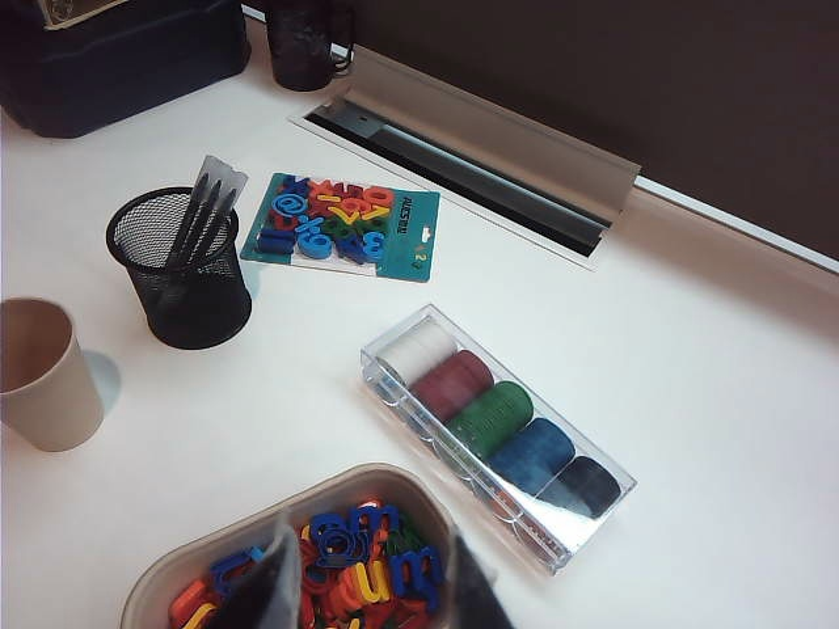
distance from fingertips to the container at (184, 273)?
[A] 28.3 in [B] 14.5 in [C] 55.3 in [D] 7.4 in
B
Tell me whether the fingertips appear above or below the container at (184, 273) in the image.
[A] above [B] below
B
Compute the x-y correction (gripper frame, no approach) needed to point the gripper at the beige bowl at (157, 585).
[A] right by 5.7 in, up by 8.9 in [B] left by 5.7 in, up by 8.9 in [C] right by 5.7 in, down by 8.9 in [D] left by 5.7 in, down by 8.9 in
D
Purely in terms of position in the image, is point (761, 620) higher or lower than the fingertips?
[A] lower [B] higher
A
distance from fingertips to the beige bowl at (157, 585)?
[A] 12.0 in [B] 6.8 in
A
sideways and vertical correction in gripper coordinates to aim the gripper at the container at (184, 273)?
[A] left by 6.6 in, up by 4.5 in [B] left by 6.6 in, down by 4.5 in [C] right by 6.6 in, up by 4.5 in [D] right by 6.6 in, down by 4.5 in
B
